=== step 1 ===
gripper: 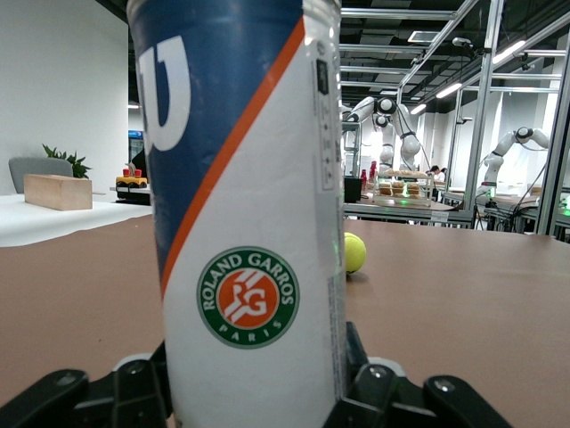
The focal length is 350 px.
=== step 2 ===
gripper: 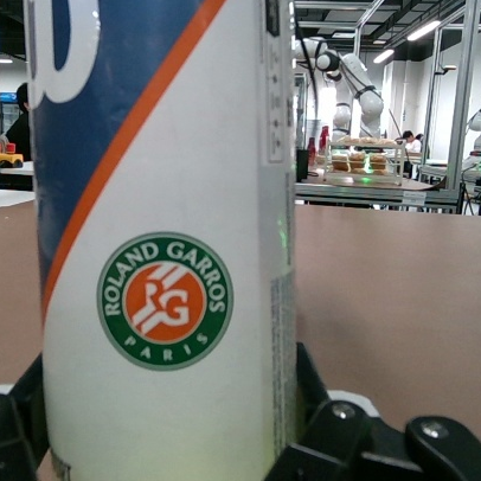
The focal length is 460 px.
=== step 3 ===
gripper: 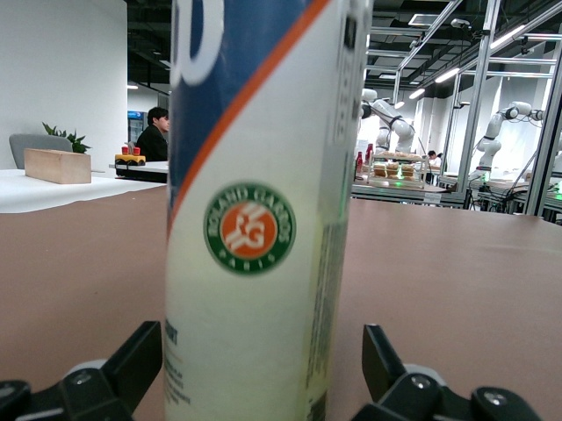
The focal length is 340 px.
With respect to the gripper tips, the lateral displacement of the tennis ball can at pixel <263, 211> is 4 mm to the right.
